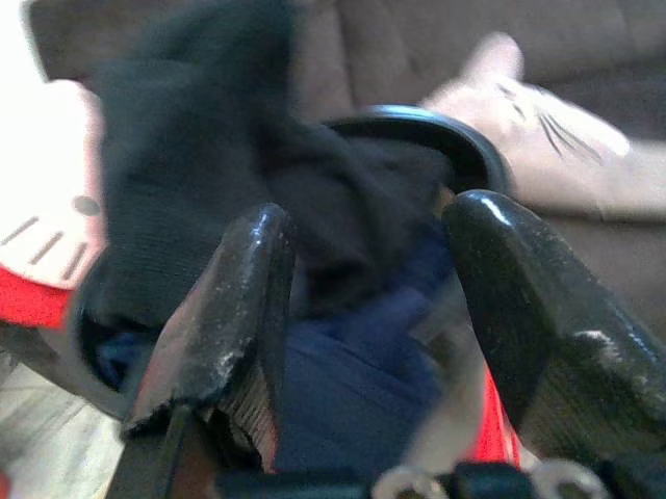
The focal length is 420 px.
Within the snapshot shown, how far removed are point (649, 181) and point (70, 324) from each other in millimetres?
656

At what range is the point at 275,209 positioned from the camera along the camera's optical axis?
9.1cm

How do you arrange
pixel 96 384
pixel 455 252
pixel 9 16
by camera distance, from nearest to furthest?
pixel 455 252, pixel 96 384, pixel 9 16

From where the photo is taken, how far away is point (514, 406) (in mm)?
70

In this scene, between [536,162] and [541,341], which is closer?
[541,341]

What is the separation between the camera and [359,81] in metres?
0.993

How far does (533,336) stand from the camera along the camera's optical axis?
0.064 metres

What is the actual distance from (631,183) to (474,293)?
59.9cm

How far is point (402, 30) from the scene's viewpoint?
3.099 feet

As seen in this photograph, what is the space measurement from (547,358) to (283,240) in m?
0.050

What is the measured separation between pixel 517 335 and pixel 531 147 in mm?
614

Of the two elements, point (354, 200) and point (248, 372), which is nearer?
point (248, 372)

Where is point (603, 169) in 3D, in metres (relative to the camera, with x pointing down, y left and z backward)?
(-0.102, -0.364, -0.568)

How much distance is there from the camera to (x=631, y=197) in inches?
21.60

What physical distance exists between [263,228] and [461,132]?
25.8cm

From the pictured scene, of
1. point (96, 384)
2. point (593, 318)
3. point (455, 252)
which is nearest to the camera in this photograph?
point (593, 318)

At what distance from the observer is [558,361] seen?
6.0 cm

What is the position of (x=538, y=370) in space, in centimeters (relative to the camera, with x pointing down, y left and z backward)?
(1.9, -3.1, -6.4)

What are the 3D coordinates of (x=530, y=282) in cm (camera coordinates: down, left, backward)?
(0.6, -3.1, -6.6)

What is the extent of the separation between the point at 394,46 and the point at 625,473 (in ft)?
3.360

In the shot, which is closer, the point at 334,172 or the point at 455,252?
the point at 455,252

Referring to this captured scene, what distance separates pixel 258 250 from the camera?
0.073 metres

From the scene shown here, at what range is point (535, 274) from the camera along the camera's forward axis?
6.5 cm
